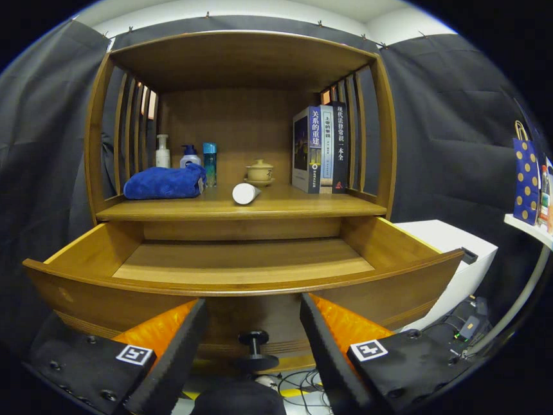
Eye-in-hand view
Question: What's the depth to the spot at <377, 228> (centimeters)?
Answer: 38.2 cm

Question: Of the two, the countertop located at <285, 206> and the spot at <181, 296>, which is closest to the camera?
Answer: The spot at <181, 296>

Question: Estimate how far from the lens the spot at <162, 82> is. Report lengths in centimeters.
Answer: 44.6 cm

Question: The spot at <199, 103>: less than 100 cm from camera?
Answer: Yes

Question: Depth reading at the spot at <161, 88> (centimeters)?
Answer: 49.6 cm

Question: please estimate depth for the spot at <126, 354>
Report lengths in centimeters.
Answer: 4.9 cm

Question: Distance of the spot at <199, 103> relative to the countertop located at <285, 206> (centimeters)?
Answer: 52.7 cm

